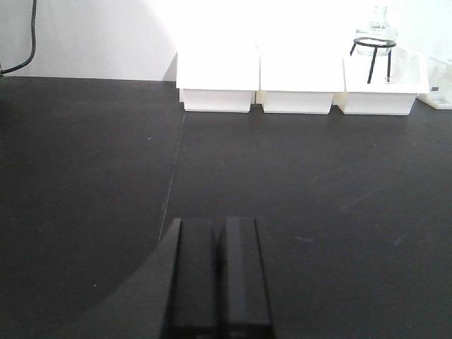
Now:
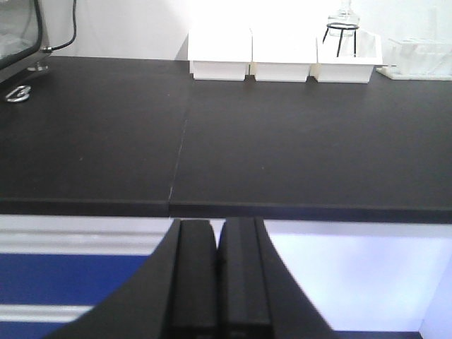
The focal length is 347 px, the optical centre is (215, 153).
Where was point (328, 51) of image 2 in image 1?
[357, 74]
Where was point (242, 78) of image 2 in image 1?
[247, 110]
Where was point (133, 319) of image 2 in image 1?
on the gripper
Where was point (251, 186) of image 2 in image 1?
out of view
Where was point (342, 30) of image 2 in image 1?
[375, 47]
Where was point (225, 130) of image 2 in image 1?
[228, 207]
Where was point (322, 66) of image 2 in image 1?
[350, 94]
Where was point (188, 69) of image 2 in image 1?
[177, 97]
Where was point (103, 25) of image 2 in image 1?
[71, 39]
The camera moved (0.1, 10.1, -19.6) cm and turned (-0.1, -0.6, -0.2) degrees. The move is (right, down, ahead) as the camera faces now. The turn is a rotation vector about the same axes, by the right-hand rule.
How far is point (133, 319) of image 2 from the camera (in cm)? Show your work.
Same point in image 1: it moves with the camera, so can't triangulate
Estimated depth ≈ 6.7 cm
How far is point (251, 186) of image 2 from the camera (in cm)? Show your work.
Same point in image 1: out of view, so can't triangulate
Estimated depth ≈ 44.5 cm
